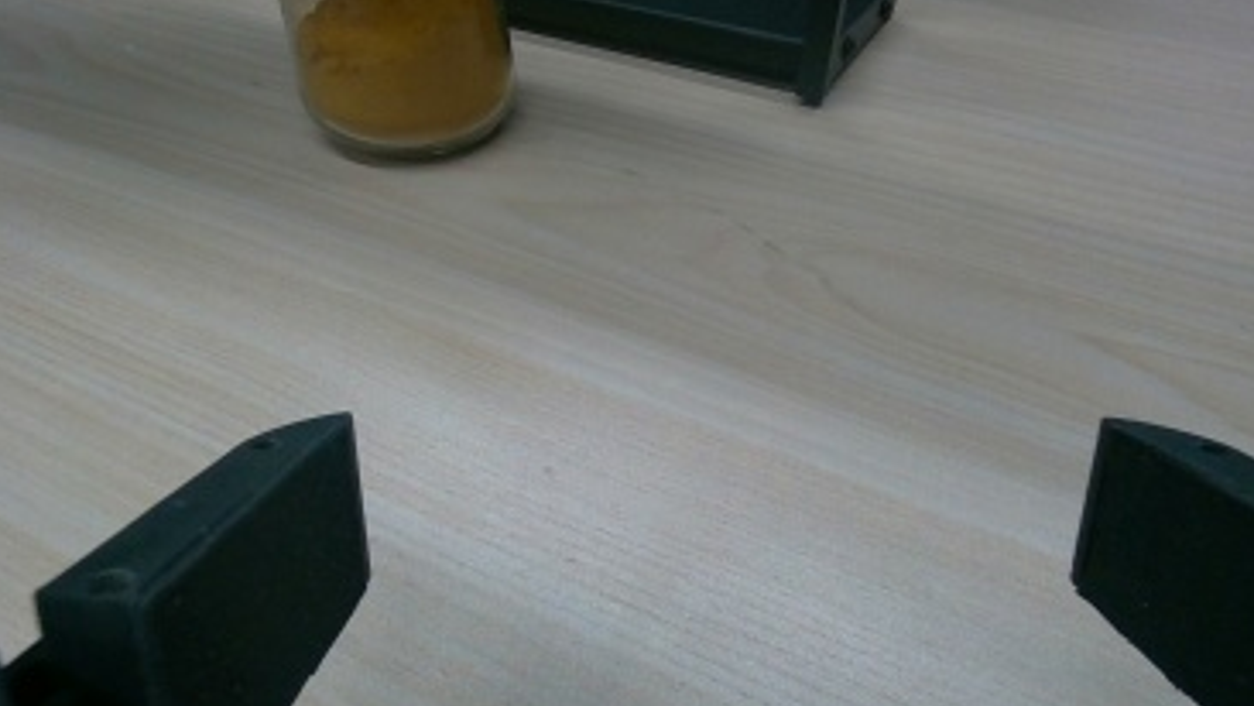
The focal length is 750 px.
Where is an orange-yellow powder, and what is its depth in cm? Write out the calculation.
Pixel: (395, 56)
Edge pixels: (299, 59), (508, 59)
Size in pixels = 508 − 299 = 209 px
True size ≈ 6.8 cm
Distance = focal length × true size ÷ size in pixels = 750 × 6.8 ÷ 209 = 24.4 cm
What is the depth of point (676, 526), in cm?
16.2
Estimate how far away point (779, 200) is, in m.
0.256
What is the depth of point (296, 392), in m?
0.184
